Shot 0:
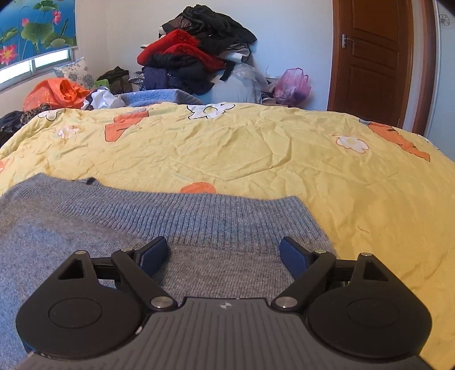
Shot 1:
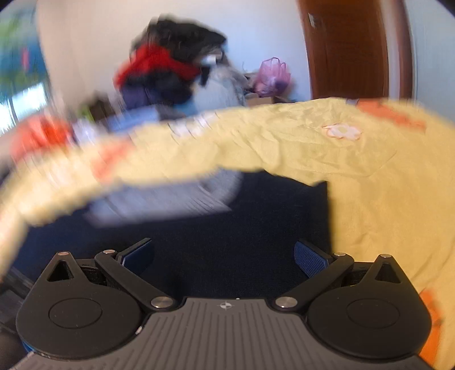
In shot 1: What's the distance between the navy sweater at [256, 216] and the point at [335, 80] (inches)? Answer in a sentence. A string stretched from the navy sweater at [256, 216] to the point at [335, 80] would measure 82.1 inches.
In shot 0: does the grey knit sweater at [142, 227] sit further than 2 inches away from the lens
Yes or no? yes
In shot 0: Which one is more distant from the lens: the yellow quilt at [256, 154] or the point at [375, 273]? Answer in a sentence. Out of the yellow quilt at [256, 154] and the point at [375, 273], the one further from the camera is the yellow quilt at [256, 154].
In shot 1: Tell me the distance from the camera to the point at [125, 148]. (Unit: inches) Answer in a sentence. From where the picture was taken, the point at [125, 148] is about 16.2 inches away.
